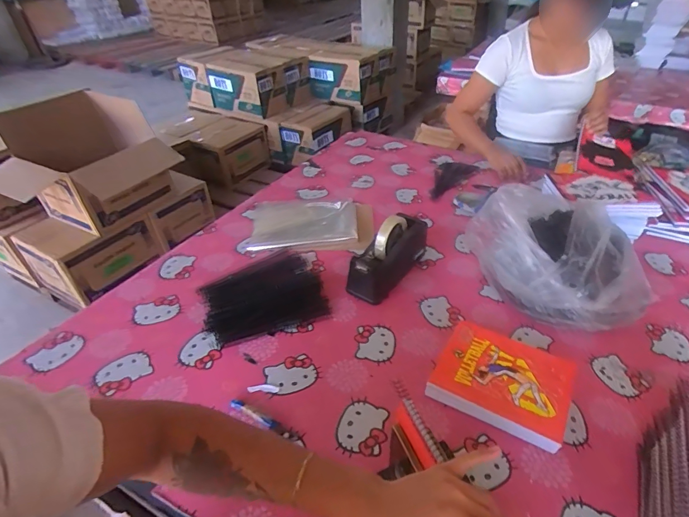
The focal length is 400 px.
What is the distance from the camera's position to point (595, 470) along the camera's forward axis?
527mm

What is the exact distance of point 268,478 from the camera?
1.266ft

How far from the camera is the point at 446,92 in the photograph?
2.374 metres

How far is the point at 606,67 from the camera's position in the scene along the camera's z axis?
1.204 metres

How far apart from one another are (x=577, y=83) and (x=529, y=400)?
1.126m

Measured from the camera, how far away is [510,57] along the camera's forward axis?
1.231 meters

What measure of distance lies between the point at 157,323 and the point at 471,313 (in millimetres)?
610

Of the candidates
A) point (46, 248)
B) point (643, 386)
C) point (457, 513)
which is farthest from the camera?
point (46, 248)

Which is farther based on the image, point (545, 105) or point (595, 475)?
point (545, 105)

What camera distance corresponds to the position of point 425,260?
90.6 cm

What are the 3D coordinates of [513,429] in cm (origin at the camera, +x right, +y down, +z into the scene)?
(24.5, 24.7, 55.5)

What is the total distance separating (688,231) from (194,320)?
1.143 m

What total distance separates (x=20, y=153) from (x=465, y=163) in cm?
200.0

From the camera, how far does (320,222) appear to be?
40.14 inches

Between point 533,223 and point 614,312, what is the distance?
23.2cm

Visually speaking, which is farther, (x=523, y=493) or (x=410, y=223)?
(x=410, y=223)

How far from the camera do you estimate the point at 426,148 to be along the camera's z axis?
1379 mm

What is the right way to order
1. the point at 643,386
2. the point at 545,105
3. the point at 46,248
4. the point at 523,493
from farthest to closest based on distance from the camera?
the point at 46,248, the point at 545,105, the point at 643,386, the point at 523,493

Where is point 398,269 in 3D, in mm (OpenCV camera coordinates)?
(115, 24, 833)

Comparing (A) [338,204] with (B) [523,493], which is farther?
(A) [338,204]

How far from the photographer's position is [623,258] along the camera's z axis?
659 mm

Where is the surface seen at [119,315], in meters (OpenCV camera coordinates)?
(-0.432, 0.111, 0.830)

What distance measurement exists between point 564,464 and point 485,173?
0.910 meters
